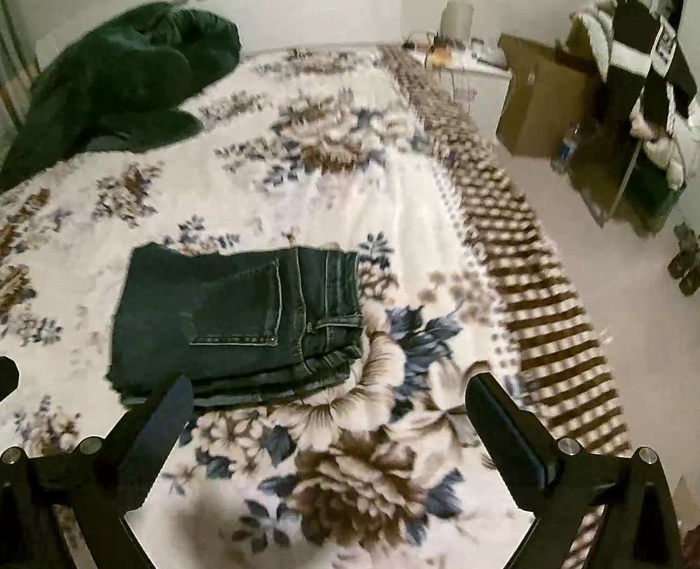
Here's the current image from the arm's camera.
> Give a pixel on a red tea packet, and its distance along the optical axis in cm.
no red tea packet in this image
> Give a pixel on the cardboard box, and its distance along the optical axis in cm.
(538, 94), 127.8 centimetres
